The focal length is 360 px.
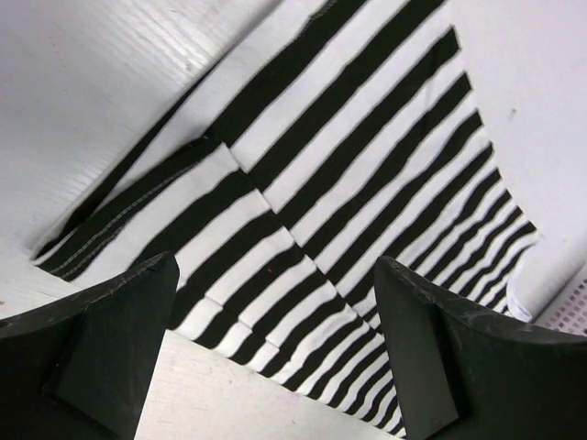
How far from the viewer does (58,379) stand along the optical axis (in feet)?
0.246

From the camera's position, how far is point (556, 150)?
372 mm

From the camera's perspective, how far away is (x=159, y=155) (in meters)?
0.202

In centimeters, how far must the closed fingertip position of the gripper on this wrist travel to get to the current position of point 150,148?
10.3

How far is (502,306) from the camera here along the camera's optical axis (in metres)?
0.482

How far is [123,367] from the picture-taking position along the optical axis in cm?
10.4

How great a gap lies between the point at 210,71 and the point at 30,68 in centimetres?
8.2

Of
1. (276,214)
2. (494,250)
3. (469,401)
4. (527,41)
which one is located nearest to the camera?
(469,401)

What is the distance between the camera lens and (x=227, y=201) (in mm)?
232

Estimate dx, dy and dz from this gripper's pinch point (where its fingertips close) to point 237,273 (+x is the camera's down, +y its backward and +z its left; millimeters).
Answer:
(20, -113, 31)

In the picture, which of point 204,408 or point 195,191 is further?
point 204,408

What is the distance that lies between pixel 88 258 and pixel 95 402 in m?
0.136

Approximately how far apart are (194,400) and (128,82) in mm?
254

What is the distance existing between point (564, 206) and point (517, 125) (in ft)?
0.594

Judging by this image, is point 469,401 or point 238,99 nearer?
point 469,401

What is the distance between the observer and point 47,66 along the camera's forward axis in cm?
16.3

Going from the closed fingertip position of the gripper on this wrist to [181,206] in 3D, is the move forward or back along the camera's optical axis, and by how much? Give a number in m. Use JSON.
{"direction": "forward", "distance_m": 0.071}

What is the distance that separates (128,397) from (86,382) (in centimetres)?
2.7

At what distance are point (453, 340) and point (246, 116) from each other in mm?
173

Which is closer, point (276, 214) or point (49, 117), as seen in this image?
point (49, 117)

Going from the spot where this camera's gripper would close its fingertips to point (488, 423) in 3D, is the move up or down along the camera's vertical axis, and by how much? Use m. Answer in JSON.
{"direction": "down", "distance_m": 0.022}

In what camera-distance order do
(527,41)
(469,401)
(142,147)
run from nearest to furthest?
1. (469,401)
2. (142,147)
3. (527,41)

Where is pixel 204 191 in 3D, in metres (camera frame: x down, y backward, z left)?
(-0.020, -0.222, 0.051)

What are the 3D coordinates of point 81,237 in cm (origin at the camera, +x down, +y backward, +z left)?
(0.8, -20.0, 11.5)

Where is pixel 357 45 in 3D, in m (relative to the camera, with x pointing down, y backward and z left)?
(-0.111, -0.223, -0.044)

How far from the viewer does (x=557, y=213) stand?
0.433m

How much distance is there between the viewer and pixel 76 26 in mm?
161
